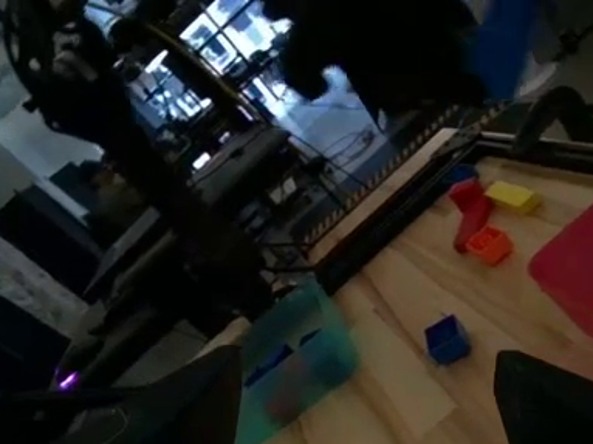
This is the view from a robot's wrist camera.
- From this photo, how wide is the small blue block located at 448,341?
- About 37 mm.
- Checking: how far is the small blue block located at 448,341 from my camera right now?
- About 433 mm.
